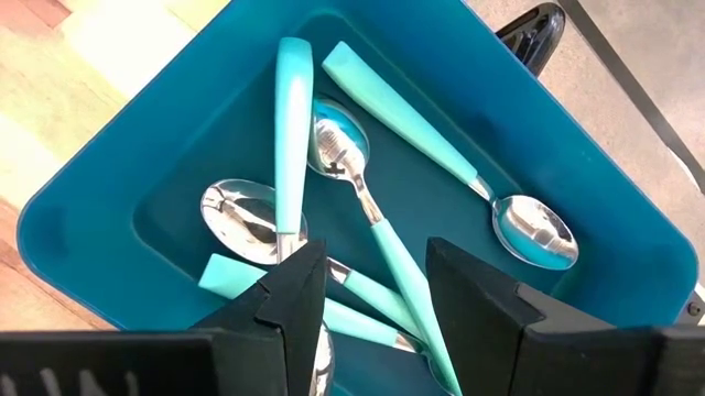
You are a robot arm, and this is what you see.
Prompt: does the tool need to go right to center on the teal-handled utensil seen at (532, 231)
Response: Yes.

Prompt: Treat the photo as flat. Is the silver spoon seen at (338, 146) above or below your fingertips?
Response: Above.

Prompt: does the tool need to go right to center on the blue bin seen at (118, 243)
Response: No.

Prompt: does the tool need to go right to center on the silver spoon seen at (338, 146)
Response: No.

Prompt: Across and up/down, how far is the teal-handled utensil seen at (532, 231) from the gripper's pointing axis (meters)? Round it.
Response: 0.10 right; 0.04 down

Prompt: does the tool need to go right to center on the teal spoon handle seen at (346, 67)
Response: No.

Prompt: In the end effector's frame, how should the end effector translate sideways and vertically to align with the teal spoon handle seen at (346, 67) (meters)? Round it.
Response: 0.01 left; 0.05 up

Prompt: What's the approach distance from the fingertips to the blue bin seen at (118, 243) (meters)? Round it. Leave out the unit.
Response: 0.06

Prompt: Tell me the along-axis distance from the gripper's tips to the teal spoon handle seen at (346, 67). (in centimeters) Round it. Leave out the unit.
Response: 11

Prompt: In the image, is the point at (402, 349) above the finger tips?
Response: No.

